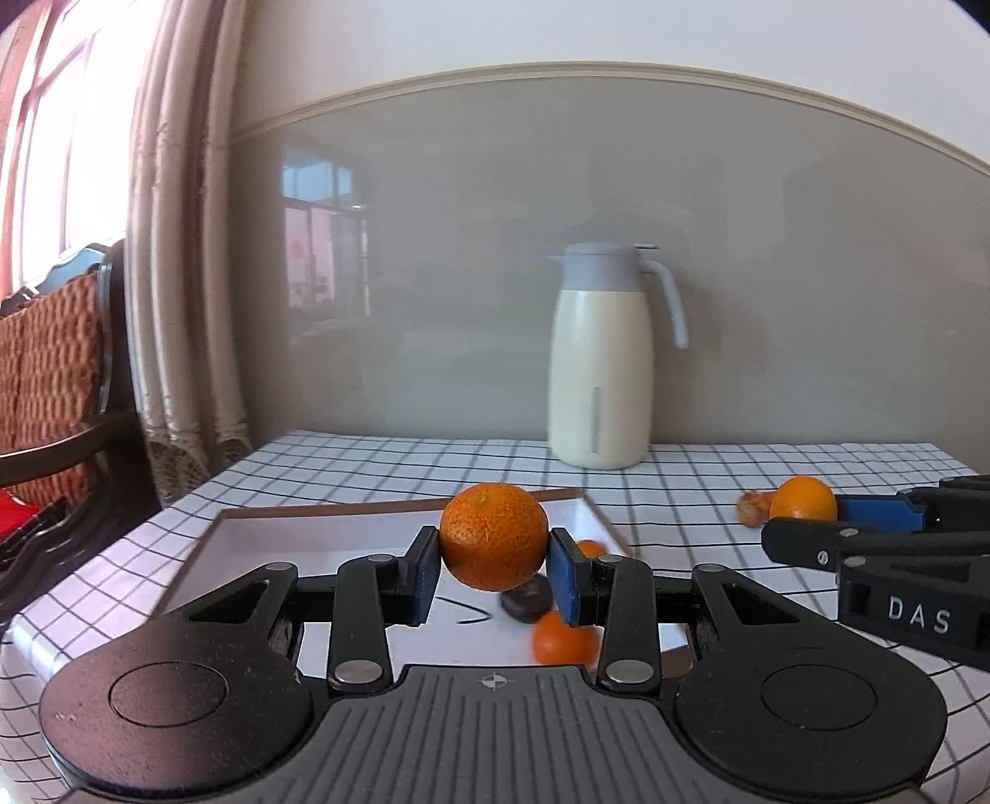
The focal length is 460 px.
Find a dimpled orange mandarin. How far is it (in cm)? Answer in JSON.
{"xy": [494, 535], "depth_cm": 14.0}
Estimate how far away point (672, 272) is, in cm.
59.2
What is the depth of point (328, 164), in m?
0.62
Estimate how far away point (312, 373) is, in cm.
72.8
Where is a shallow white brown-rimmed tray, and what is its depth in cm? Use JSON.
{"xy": [322, 535], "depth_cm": 38.4}
